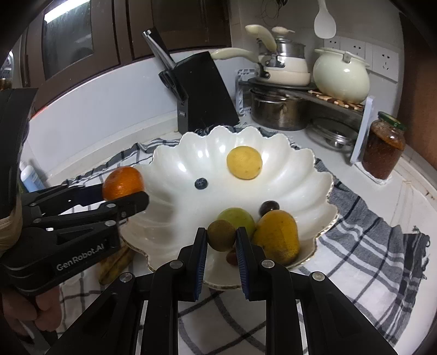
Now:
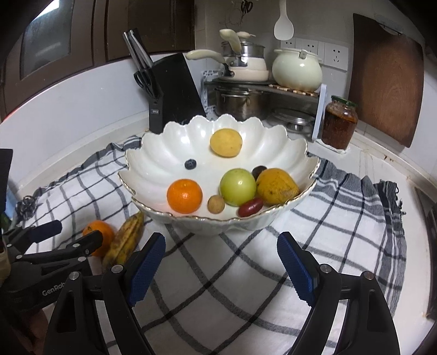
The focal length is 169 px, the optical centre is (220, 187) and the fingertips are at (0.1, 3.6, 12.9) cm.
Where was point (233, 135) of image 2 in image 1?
[250, 156]
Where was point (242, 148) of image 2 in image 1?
[262, 171]
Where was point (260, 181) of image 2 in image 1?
[259, 227]
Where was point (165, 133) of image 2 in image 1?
[180, 145]
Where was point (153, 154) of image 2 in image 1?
[164, 169]
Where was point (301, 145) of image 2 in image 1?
[327, 183]
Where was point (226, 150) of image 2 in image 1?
[241, 173]
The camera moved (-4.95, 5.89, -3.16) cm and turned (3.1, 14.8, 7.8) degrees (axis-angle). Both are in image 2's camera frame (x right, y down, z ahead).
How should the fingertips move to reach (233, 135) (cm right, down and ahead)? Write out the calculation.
In image 1: (250, 156)
Lens distortion: small
Corrected for the turn = (250, 156) rotated by (-3.1, -14.8, -7.8) degrees = (202, 165)
Parallax in x = 202 - 233 = -31 px
Pixels from centre = 202 - 220 = -18 px
Depth = (focal length · move right - pixels from centre · move ahead) / parallax = (169 · (-4.95) - (-18) · (-3.16)) / (-31) = (-836.55 - 56.88) / (-31) = -893.43 / (-31) = 28.8 cm
Right of the camera ≈ 2.1 cm
Down from the camera ≈ -9.3 cm
From the fingertips = (right, down, depth) - fingertips = (2.1, -9.3, 28.8) - (0.1, 3.6, 12.9) = (2.0, -12.9, 15.9) cm
Between the fingers? no
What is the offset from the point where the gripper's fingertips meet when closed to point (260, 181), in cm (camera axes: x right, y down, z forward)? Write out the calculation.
In image 1: (259, 227)
Lens distortion: small
Corrected for the turn = (259, 227) rotated by (-3.1, -14.8, -7.8) degrees = (221, 233)
Parallax in y = 233 - 181 = 52 px
Pixels from centre = 233 - 187 = 46 px
Depth = (focal length · move down - pixels from centre · move ahead) / parallax = (169 · 5.89 - 46 · (-3.16)) / 52 = (995.41 - (-145.36)) / 52 = 1140.77 / 52 = 21.9 cm
Right of the camera = (x - centre x) · depth / focal length = (260 - 220) · 21.9 / 169 = 5.2 cm
Down from the camera = (y - centre y) · depth / focal length = (181 - 187) · 21.9 / 169 = -0.8 cm
From the fingertips = (right, down, depth) - fingertips = (5.2, -0.8, 21.9) - (0.1, 3.6, 12.9) = (5.1, -4.4, 9.0) cm
Between the fingers? no
